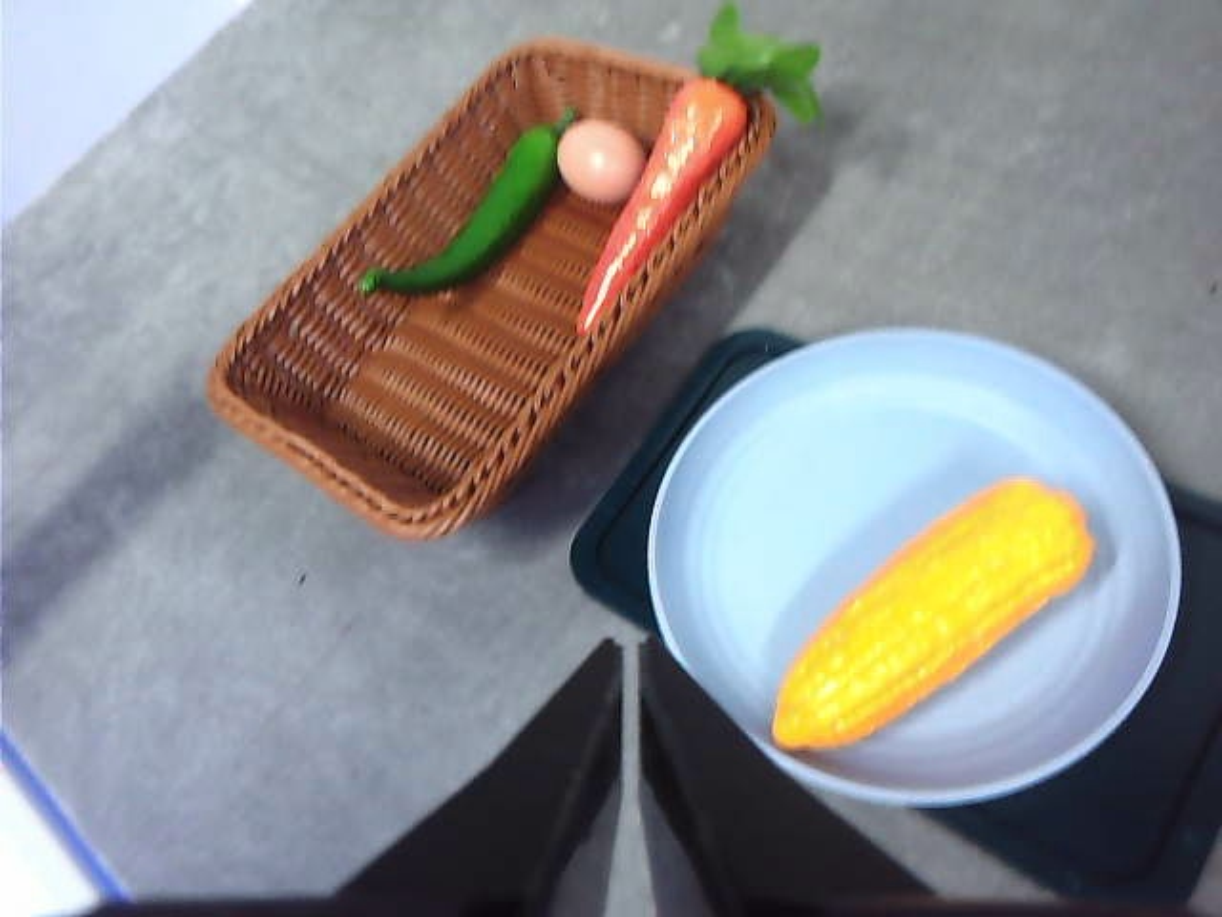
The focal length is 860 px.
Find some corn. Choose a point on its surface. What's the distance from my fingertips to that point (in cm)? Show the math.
Where the fingertips would meet: at (633, 662), depth ≈ 12.3 cm
Corn: at (1012, 549), depth ≈ 30.7 cm
Ahead = object depth - fingertip depth = 30.7 - 12.3 = 18.4 cm
Right of the fingertips ≈ 13.6 cm
Down from the fingertips ≈ 0.4 cm
Distance = √(ahead² + right² + down²) = √(18.4² + 13.6² + 0.4²) = 22.9 cm
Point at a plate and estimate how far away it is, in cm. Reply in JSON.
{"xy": [842, 447], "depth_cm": 39.8}
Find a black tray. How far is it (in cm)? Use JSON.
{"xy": [1121, 826], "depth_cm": 29.9}
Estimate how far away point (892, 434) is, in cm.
39.4
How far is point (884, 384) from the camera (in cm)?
39.9
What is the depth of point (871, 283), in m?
0.453
